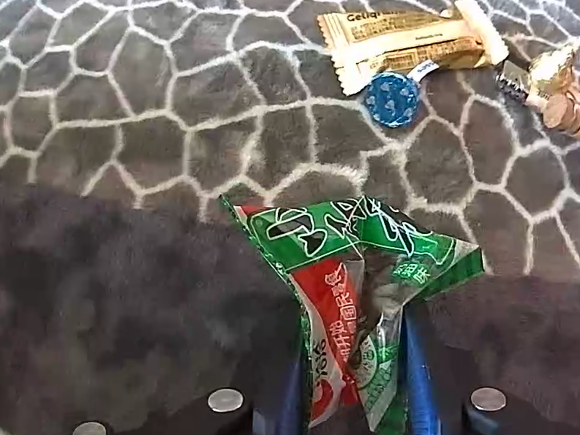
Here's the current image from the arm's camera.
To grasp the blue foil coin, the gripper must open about 0.9 inches.
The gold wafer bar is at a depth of 7.3 inches.
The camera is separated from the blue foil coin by 6.9 inches.
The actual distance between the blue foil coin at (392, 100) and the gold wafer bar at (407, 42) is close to 1.2 inches.
